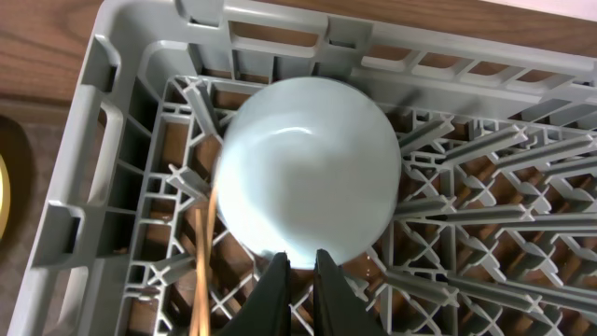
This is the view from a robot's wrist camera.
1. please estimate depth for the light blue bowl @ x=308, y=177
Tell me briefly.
The light blue bowl @ x=308, y=177 sits about 16 centimetres away.
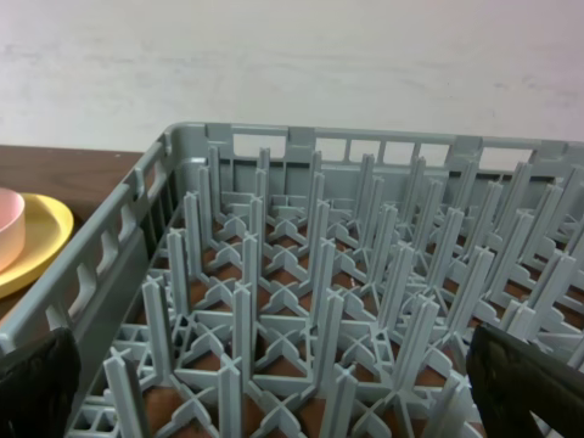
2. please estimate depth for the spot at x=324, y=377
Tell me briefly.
The spot at x=324, y=377 sits about 25 centimetres away.
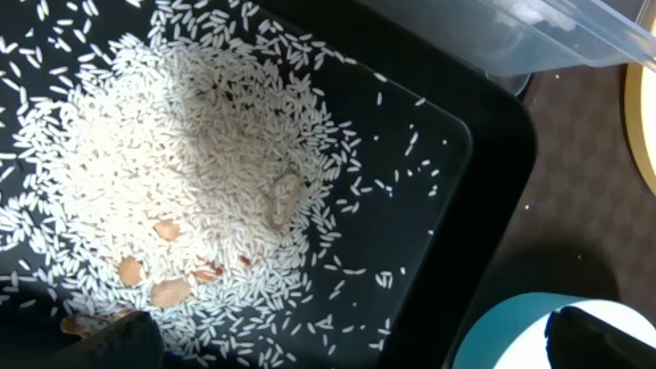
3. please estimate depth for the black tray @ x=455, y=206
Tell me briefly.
The black tray @ x=455, y=206 sits about 23 centimetres away.
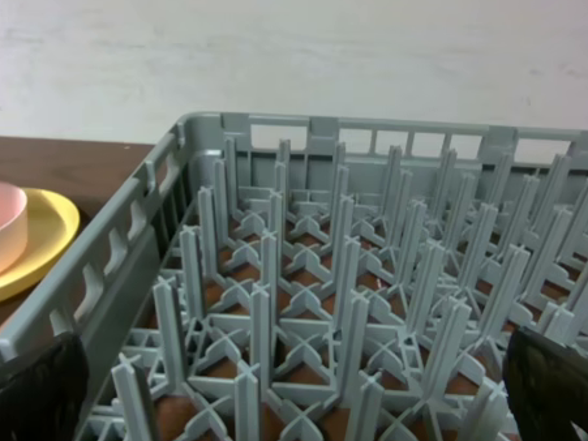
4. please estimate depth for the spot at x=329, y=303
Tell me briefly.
The spot at x=329, y=303 sits about 33 centimetres away.
